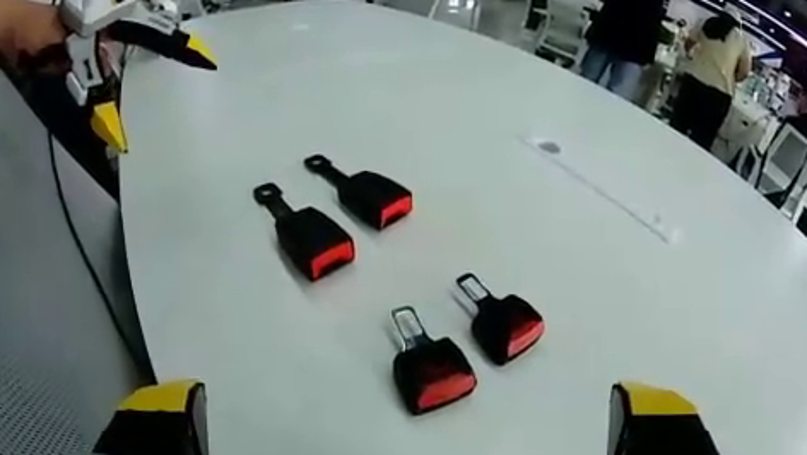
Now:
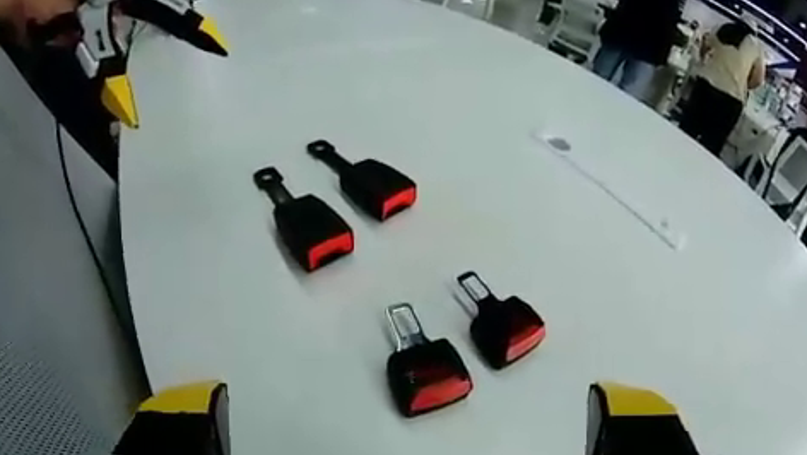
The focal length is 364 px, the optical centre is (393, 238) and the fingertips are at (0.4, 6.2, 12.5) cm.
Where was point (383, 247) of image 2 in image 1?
[384, 254]
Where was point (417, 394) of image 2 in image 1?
[423, 391]
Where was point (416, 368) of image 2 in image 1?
[421, 367]
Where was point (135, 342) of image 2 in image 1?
[144, 359]
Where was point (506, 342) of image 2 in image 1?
[507, 338]
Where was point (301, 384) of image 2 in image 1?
[309, 388]
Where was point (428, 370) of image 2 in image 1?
[432, 369]
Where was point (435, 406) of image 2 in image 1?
[441, 403]
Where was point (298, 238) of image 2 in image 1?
[300, 249]
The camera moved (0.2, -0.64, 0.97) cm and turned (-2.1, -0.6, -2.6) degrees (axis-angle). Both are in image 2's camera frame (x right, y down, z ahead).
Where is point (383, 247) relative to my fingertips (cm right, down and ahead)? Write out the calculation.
In image 1: (384, 254)
Lens distortion: small
Without the rotation = (384, 254) rotated by (2.1, 0.6, 2.6) degrees = (387, 240)
Parallax in y = 240 − 247 = -7 px, too small to triangulate
Depth by eye ≈ 35.3 cm
Right of the camera = (x − centre x) × depth / focal length = (383 − 393) × 35.3 / 364 = -1.0 cm
Down from the camera = (y − centre y) × depth / focal length = (247 − 238) × 35.3 / 364 = 0.9 cm
Offset = (right, down, depth) − fingertips = (-1.0, 0.9, 35.3) − (0.4, 6.2, 12.5) = (-1.4, -5.3, 22.8) cm
Would the fingertips close on that exact spot? no
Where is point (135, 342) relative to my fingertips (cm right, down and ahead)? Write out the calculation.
In image 1: (144, 359)
Lens distortion: significant, but it mostly cancels in the depth
Without the rotation = (144, 359) rotated by (2.1, 0.6, 2.6) degrees = (147, 332)
Parallax in x = 147 − 135 = 12 px
Pixels from centre = 147 − 393 = -246 px
Depth = (focal length × move right − pixels from centre × move ahead) / parallax = (364 × 0.2 − (-246) × 0.97) / 12 = (72.8 − (-238.62)) / 12 = 311.42 / 12 = 26.0 cm
Right of the camera ≈ -23.4 cm
Down from the camera ≈ 9.5 cm
Offset = (right, down, depth) − fingertips = (-23.4, 9.5, 26.0) − (0.4, 6.2, 12.5) = (-23.8, 3.3, 13.5) cm
Would the fingertips close on that exact spot? no
